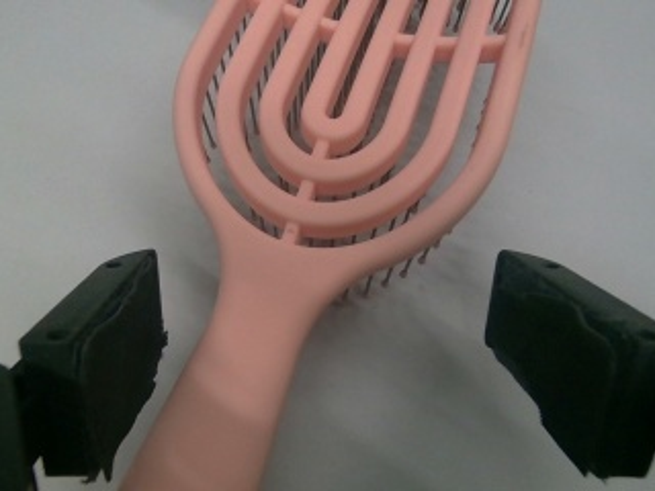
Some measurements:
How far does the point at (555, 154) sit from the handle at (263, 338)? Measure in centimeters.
10.8 cm
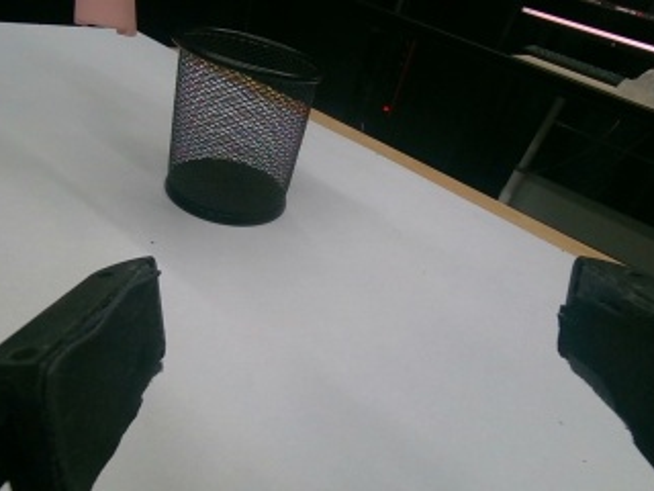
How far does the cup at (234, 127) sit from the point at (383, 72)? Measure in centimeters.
175.7 cm
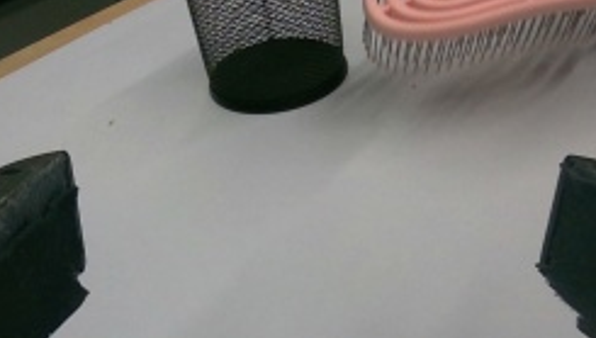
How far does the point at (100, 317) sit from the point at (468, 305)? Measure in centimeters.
13.0 cm
